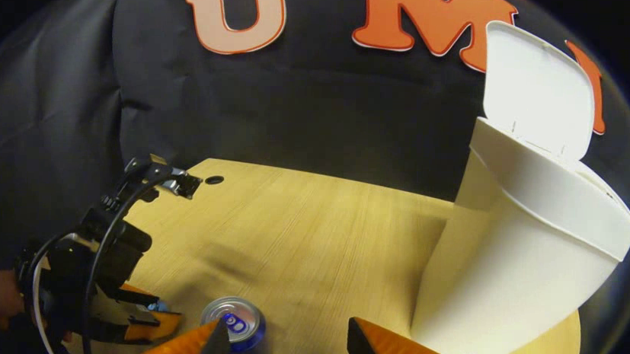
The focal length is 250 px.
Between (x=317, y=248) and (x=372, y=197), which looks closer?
(x=317, y=248)

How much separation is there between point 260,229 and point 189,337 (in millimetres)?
345

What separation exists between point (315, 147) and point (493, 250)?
52.0 cm

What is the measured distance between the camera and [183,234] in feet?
1.31

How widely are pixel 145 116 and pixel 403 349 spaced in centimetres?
77.5

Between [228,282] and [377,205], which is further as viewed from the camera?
[377,205]

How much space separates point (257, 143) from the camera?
2.209 feet

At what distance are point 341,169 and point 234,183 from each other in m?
0.28

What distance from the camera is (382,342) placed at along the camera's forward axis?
0.09 metres

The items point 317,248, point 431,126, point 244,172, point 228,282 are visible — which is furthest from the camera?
point 244,172

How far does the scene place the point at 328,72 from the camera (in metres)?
0.49

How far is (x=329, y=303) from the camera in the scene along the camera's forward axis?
0.939 feet

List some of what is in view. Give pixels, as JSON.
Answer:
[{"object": "white bin", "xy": [518, 252]}, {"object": "can", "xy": [235, 320]}]

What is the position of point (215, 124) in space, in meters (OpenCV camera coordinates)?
(-0.284, -0.187, 0.671)

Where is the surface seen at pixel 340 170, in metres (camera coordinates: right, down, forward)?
(0.069, -0.019, 0.644)

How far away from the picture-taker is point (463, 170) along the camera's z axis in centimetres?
51.1

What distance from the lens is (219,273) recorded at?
0.32m

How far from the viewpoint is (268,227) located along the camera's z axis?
0.44 metres
